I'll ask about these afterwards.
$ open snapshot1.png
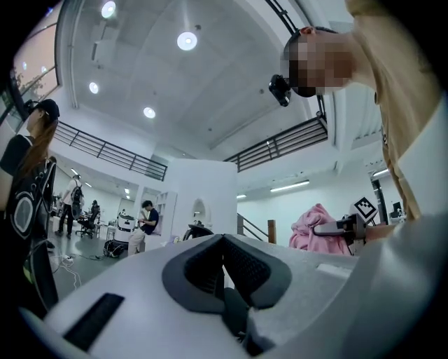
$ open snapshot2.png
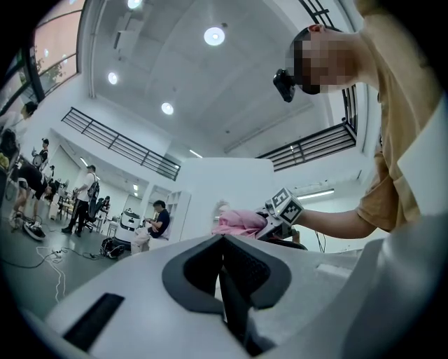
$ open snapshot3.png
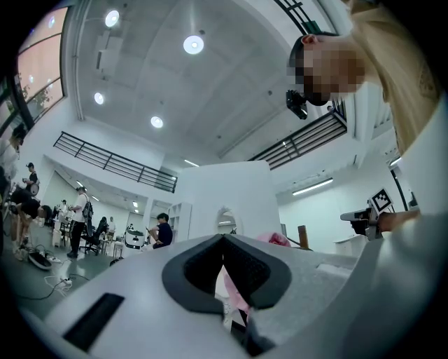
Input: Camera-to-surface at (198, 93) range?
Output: around 393cm
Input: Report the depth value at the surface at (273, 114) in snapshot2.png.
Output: around 462cm
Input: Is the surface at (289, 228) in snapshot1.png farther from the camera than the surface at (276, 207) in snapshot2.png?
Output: yep
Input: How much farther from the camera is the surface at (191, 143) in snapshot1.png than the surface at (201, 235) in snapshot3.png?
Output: 504cm
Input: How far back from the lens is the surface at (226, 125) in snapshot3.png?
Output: around 553cm
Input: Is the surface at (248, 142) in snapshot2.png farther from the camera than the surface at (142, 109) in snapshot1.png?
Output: yep
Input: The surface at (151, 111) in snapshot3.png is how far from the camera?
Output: around 415cm
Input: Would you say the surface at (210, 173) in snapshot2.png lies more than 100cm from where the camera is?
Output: yep
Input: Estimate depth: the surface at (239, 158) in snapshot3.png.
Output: around 767cm
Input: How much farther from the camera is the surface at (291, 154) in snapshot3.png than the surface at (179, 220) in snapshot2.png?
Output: 47cm
